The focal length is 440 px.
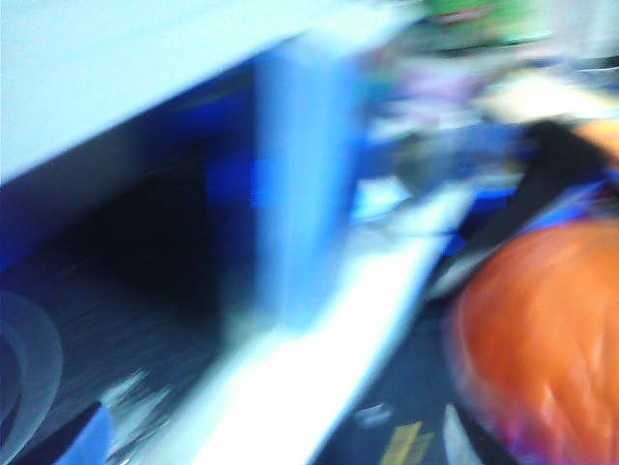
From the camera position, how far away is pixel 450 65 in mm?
663

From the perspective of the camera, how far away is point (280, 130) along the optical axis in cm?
23.1

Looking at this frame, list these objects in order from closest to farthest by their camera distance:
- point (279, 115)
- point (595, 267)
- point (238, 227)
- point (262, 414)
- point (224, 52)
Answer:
point (595, 267)
point (224, 52)
point (279, 115)
point (238, 227)
point (262, 414)

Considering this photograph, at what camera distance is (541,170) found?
16.3 cm

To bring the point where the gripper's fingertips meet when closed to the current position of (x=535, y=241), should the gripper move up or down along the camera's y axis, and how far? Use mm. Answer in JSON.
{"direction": "up", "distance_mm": 36}

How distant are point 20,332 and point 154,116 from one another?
249mm

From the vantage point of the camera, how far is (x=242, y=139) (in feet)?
0.720

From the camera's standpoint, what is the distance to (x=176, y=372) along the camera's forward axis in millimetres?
303

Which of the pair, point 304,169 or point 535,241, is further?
point 304,169

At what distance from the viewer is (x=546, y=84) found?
630mm

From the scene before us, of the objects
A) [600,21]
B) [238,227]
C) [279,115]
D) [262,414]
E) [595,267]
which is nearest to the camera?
[595,267]

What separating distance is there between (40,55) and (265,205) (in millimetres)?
146

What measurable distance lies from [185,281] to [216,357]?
6.1cm

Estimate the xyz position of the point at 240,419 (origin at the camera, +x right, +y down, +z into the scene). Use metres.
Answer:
(-0.058, 0.140, 0.330)

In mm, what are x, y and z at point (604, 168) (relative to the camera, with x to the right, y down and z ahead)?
(102, -23, 157)

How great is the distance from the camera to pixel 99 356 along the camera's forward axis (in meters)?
0.301

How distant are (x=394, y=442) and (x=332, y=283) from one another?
297 millimetres

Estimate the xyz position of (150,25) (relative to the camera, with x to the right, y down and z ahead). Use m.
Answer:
(-0.066, -0.081, 0.173)

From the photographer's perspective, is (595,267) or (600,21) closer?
(595,267)

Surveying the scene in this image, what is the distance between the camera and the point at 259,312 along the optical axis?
1.169 feet

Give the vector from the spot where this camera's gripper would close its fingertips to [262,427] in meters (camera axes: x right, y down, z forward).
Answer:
(-0.032, 0.108, 0.237)

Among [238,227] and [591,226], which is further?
[238,227]

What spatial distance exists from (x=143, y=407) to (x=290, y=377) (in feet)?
0.383

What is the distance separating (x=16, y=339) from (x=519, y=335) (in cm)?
32.3

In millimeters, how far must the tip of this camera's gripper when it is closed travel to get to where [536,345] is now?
67

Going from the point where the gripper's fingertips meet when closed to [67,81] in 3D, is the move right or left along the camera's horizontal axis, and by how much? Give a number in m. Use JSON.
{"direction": "left", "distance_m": 0.068}

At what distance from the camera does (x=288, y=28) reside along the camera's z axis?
19.3cm
